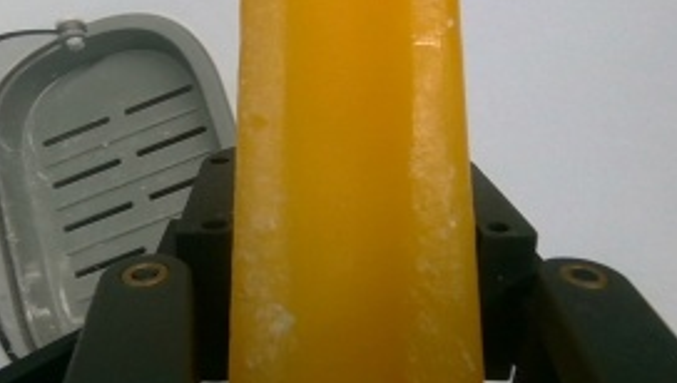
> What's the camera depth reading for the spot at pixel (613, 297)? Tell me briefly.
Looks like 7.4cm.
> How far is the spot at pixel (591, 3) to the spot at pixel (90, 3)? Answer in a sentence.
It comes to 24.8cm.
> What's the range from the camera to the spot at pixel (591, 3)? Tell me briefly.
Looks like 29.3cm.
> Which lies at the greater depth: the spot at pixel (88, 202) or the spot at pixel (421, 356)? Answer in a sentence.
The spot at pixel (88, 202) is the more distant one.
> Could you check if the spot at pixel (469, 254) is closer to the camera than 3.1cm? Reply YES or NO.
NO
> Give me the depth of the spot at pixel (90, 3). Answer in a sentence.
It's roughly 23.0cm from the lens.
